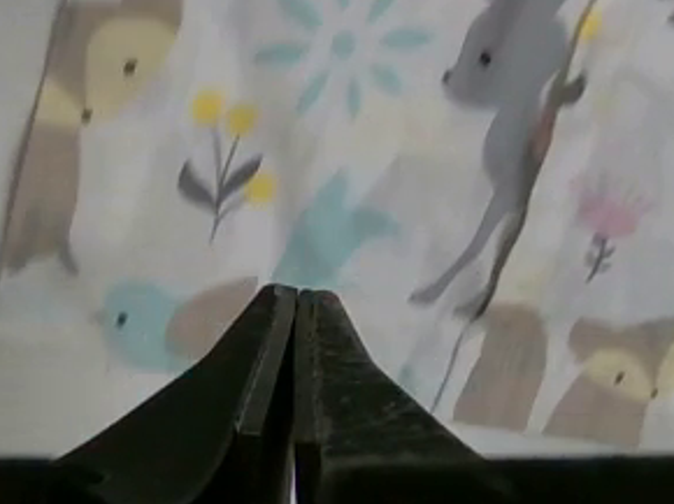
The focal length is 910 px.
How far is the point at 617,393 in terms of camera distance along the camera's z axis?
27.5 cm

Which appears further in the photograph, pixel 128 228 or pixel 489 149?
pixel 489 149

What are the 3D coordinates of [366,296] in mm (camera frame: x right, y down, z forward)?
(8, 11, 241)

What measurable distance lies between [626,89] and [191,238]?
0.122 meters

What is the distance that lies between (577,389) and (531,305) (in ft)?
0.110

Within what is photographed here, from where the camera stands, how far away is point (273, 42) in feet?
0.704

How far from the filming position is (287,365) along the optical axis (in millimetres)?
107

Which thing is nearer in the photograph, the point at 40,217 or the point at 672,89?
the point at 40,217

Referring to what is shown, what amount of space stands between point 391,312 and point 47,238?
0.090 meters

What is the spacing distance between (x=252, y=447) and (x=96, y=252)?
0.145 m

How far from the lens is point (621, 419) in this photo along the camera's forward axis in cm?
27.9

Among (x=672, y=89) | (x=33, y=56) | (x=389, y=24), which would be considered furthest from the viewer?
(x=672, y=89)

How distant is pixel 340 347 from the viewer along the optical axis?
0.114 m

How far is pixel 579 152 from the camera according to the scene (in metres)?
0.245

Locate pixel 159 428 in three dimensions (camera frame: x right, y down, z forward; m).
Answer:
(-0.017, 0.017, 0.088)

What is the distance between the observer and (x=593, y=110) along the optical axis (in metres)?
0.242

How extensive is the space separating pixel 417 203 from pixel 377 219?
11 mm

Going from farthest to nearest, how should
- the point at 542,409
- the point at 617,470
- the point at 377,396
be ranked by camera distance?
the point at 542,409 → the point at 377,396 → the point at 617,470

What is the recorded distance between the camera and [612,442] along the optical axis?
28.0 centimetres

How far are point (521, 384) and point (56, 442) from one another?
0.421 feet

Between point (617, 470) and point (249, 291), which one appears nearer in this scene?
point (617, 470)

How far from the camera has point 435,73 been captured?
228 mm

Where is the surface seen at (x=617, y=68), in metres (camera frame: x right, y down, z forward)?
(0.075, -0.049, 0.241)
